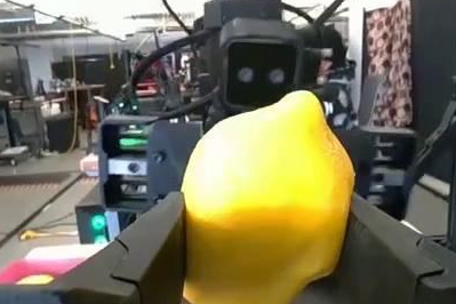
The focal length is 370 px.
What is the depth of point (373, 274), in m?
0.089
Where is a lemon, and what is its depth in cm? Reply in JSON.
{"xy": [270, 173], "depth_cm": 8.9}
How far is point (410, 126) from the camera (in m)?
3.568
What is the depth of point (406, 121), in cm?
359.4
